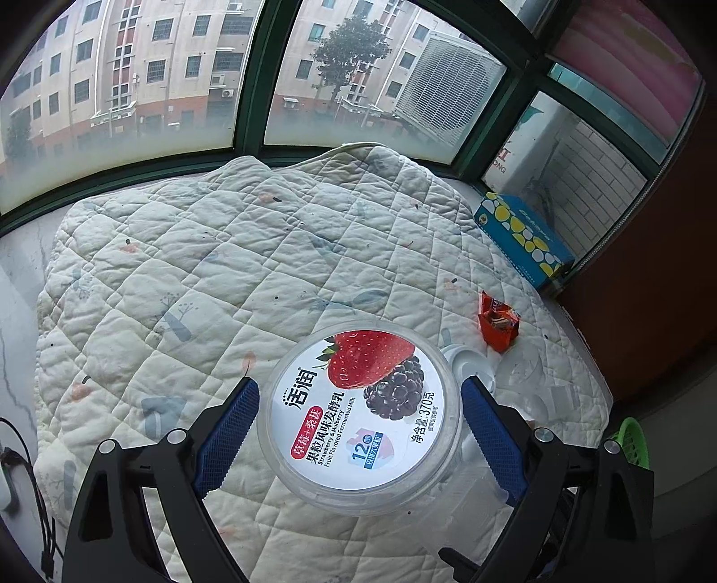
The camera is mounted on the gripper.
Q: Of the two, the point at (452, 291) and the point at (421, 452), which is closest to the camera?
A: point at (421, 452)
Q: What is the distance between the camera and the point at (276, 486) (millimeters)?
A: 178
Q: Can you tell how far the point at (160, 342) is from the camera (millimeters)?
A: 209
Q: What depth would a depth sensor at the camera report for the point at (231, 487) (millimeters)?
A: 164
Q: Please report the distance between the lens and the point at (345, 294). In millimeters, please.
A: 319
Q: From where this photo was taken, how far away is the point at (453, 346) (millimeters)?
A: 305
